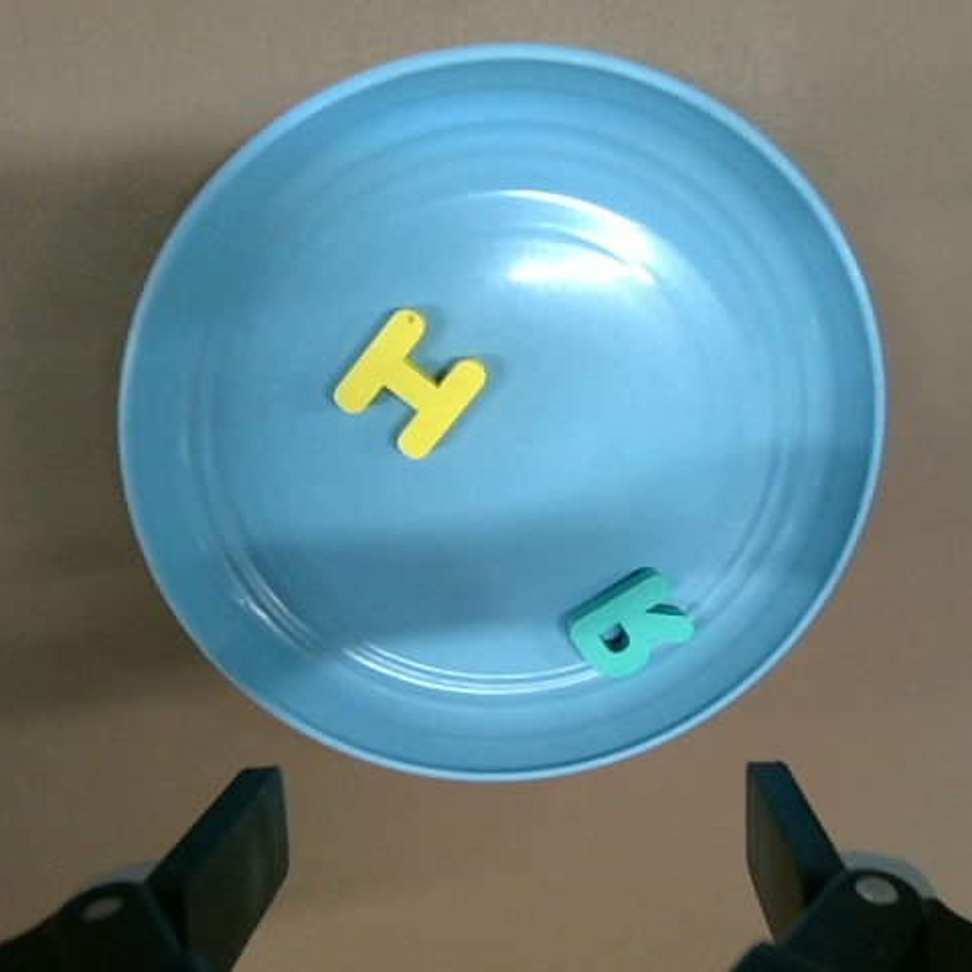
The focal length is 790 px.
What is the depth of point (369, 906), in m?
0.275
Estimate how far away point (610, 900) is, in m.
0.293
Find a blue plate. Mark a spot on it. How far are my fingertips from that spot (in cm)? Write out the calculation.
Where the fingertips would meet: pixel (517, 774), depth ≈ 16.4 cm
Blue plate: pixel (594, 233), depth ≈ 20.5 cm
Ahead = object depth − fingertip depth = 20.5 − 16.4 = 4.1 cm
Right of the fingertips ≈ 1.7 cm
Down from the fingertips ≈ -12.6 cm
Distance = √(ahead² + right² + down²) = √(4.1² + 1.7² + (-12.6)²) = 13.4 cm
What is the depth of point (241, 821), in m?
0.129
